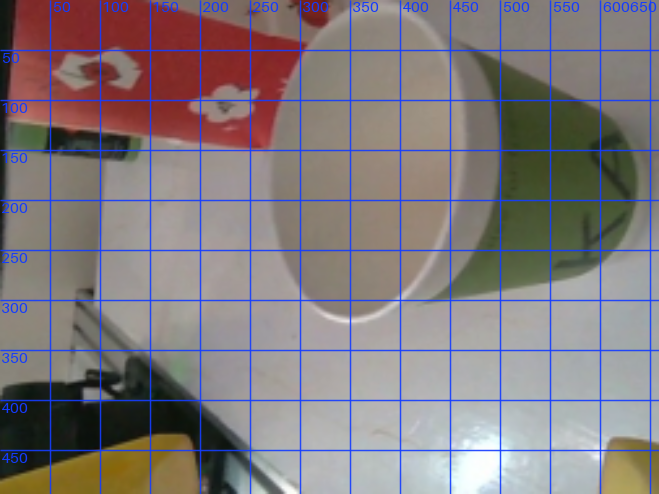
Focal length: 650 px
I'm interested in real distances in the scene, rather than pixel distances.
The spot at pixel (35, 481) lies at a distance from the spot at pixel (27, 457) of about 43 cm.
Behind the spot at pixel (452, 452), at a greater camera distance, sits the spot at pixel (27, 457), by 17 cm.
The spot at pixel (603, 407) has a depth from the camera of 23 cm.
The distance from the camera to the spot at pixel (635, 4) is 22 cm.
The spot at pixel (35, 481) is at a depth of 8 cm.
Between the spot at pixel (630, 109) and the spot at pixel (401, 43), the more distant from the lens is the spot at pixel (630, 109).
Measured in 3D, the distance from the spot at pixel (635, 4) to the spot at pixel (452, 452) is 20 cm.
